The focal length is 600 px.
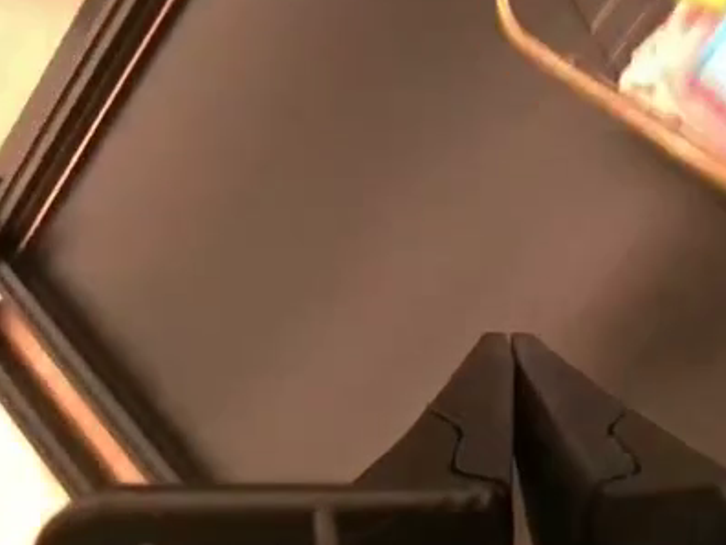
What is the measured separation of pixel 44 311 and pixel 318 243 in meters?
0.201

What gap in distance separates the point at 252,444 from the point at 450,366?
0.439 feet

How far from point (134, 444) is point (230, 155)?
0.599ft

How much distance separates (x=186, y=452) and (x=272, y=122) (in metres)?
0.206

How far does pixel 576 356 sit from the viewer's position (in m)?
0.272

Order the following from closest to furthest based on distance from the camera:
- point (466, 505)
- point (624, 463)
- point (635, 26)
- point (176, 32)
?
point (466, 505) < point (624, 463) < point (635, 26) < point (176, 32)

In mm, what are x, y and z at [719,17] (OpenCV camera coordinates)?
(120, -86, 182)

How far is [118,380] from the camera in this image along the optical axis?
406mm

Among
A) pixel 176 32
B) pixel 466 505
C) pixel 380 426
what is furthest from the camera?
pixel 176 32

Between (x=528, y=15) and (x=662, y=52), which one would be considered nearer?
(x=662, y=52)

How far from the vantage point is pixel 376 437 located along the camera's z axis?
32.4 centimetres

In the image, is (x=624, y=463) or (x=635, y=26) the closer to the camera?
(x=624, y=463)

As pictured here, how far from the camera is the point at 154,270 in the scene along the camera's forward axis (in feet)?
1.300

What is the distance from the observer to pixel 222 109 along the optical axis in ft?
1.220

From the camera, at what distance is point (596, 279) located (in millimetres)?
267

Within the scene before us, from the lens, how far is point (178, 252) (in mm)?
387

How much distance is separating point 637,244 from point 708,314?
0.044 metres

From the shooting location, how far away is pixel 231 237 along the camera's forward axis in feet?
1.209

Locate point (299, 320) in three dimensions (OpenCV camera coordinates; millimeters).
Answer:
(-34, 27, 346)

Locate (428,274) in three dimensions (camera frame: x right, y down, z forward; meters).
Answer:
(0.035, 0.001, 0.308)

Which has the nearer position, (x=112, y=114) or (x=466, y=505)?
(x=466, y=505)

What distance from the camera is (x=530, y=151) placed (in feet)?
0.925

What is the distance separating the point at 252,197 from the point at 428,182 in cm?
11.1
